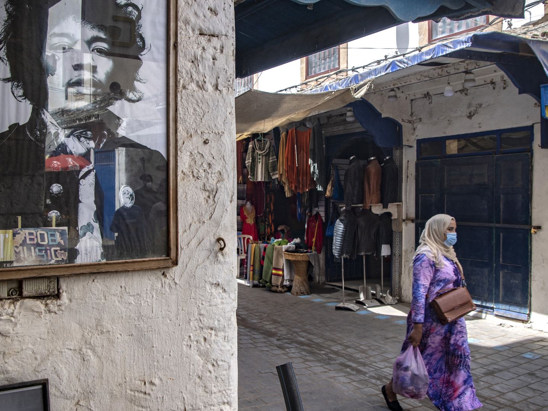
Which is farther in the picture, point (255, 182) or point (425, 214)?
point (255, 182)

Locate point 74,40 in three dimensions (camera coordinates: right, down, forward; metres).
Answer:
(-0.73, -0.60, 1.82)

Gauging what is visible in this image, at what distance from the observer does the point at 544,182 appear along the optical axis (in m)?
6.93

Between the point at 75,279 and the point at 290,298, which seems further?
the point at 290,298

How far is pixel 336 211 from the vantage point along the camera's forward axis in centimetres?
1027

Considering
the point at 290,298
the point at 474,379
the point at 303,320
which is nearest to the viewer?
the point at 474,379

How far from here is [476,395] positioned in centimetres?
462

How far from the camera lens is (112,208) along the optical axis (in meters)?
1.88

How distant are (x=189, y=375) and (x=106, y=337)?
0.39m

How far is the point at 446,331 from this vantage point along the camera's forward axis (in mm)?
4104

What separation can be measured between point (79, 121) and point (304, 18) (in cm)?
310

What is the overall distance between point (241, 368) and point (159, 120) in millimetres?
4097

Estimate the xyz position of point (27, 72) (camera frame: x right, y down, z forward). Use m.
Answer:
(-0.86, -0.46, 1.73)

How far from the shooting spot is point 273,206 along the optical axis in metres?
11.7

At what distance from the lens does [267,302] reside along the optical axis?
9.25m

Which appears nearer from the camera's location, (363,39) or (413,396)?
(413,396)

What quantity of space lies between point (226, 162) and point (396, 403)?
323 centimetres

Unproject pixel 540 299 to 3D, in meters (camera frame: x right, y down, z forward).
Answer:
(3.68, 1.30, 7.04)

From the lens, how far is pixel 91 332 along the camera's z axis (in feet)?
6.09

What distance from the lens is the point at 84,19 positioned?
1.84 meters

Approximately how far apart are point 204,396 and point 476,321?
650 centimetres

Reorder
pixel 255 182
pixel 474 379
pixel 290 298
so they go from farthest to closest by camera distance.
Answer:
pixel 255 182 > pixel 290 298 > pixel 474 379

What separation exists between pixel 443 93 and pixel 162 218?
23.2 ft
